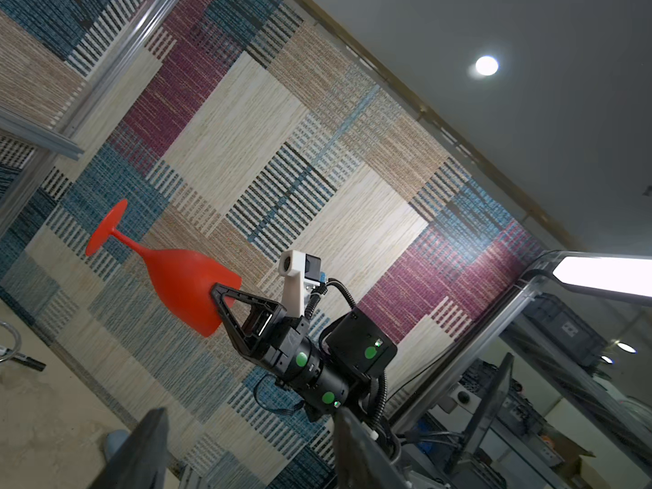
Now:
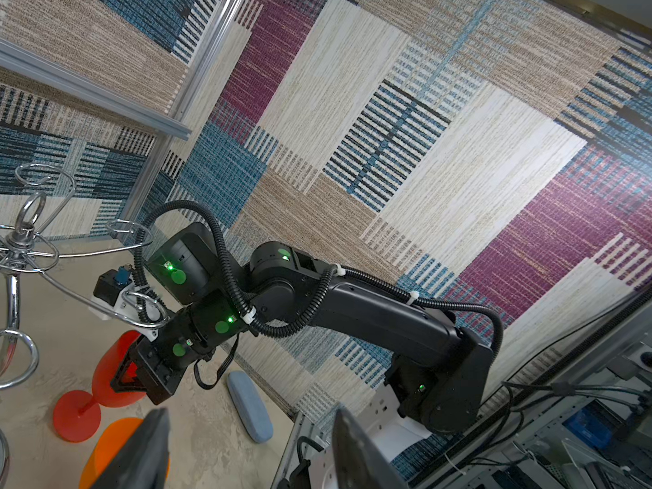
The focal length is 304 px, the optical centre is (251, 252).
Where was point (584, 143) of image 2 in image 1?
[426, 224]
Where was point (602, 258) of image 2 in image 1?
[436, 315]
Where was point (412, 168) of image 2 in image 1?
[305, 226]
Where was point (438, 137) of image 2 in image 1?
[327, 202]
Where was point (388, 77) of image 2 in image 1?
[289, 140]
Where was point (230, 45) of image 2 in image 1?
[137, 70]
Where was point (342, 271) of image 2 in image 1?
moved
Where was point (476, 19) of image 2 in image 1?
[359, 109]
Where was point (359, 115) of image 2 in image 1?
[263, 170]
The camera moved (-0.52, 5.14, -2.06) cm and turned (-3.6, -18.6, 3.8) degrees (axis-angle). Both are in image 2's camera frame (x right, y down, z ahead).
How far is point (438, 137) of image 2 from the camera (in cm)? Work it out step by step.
In image 1: (327, 202)
Lens distortion: small, but non-square pixels can throw off triangulation
Depth by eye ≈ 61.8 cm
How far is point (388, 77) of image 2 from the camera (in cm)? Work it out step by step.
In image 1: (289, 140)
Lens distortion: small, but non-square pixels can throw off triangulation
Depth by eye ≈ 63.9 cm
